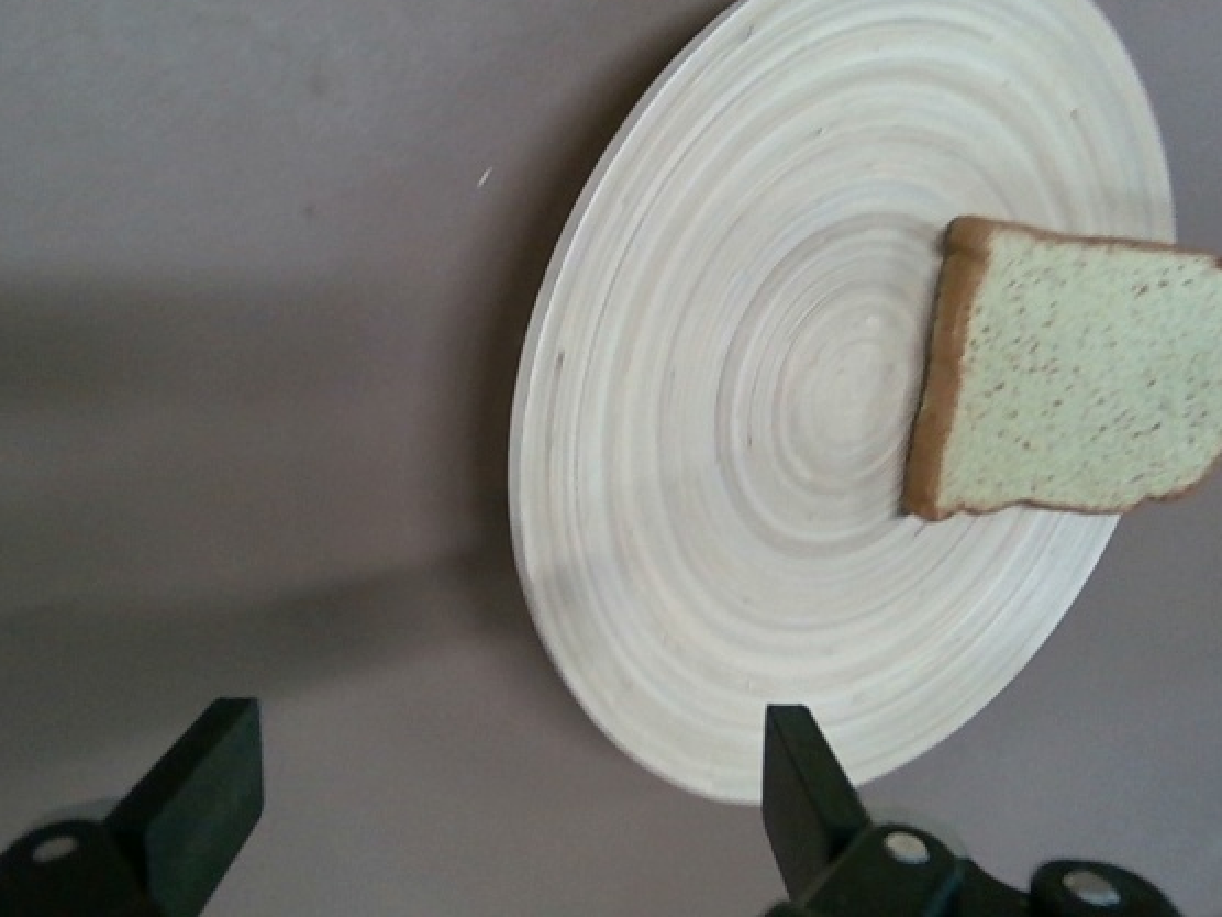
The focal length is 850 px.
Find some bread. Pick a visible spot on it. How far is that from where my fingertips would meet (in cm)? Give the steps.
Where the fingertips would meet: pixel (516, 720), depth: about 16.4 cm
Bread: pixel (1089, 401), depth: about 32.8 cm
Ahead = object depth - fingertip depth = 32.8 - 16.4 = 16.4 cm
Right of the fingertips: about 21.2 cm
Down from the fingertips: about -6.1 cm
Distance = sqrt(ahead^2 + right^2 + down^2) = sqrt(16.4^2 + 21.2^2 + (-6.1)^2) = 27.5 cm
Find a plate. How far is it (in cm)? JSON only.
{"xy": [783, 414], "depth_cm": 30.4}
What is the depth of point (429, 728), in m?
0.28
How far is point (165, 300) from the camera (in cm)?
21.4
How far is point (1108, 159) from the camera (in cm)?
32.1
